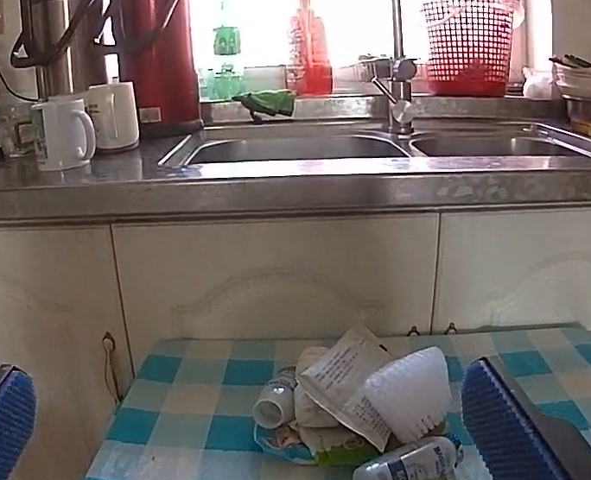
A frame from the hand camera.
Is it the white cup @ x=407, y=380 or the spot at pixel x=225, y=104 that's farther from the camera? the spot at pixel x=225, y=104
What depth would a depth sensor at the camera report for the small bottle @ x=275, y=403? 0.462 m
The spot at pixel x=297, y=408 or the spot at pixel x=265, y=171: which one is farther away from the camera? the spot at pixel x=265, y=171
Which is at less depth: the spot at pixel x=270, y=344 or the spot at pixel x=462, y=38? the spot at pixel x=270, y=344
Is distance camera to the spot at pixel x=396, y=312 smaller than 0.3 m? no
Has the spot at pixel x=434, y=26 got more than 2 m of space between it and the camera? no
